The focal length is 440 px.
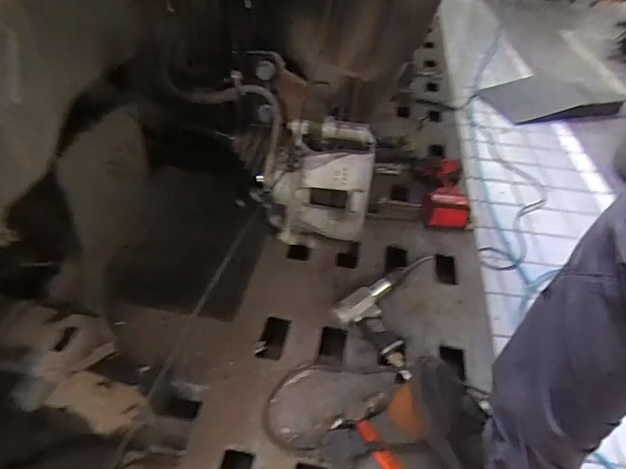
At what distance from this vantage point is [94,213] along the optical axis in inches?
24.09

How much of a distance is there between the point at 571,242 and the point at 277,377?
6.732 feet

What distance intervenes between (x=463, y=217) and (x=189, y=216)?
2.553 ft

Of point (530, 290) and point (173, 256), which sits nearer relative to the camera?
point (173, 256)

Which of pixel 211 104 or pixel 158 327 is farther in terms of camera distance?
pixel 158 327

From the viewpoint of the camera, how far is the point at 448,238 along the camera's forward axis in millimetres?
1249

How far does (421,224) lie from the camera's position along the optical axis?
1299 mm

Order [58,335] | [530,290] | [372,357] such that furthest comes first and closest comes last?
[530,290], [372,357], [58,335]

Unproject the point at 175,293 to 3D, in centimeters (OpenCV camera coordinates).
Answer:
(-29.8, 12.7, 96.3)

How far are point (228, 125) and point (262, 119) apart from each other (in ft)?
0.21

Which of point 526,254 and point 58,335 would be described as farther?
point 526,254

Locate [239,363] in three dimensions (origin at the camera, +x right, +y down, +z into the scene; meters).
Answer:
(-0.146, 0.257, 0.881)

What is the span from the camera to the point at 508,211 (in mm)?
2496

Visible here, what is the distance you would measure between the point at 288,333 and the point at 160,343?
26.5 cm

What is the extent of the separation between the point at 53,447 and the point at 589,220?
8.863ft

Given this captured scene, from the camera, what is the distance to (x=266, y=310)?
99.0cm

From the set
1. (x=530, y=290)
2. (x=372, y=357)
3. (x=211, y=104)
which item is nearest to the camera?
(x=211, y=104)

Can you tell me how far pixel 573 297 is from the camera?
552 mm

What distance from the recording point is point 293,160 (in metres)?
0.58

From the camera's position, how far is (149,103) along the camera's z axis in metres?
0.74

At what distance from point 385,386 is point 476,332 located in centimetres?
26.5

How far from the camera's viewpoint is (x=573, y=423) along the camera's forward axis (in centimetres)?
54.5

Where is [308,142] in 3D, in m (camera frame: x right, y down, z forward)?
(-0.006, -0.131, 0.634)
